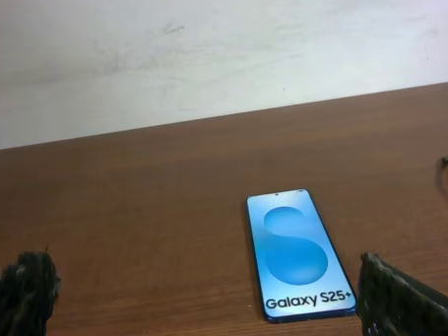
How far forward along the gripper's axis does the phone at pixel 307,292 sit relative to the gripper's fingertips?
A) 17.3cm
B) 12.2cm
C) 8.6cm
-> B
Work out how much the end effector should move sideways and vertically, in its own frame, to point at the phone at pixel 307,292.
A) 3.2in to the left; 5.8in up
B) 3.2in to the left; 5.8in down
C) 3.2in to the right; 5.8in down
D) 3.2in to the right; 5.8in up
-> C
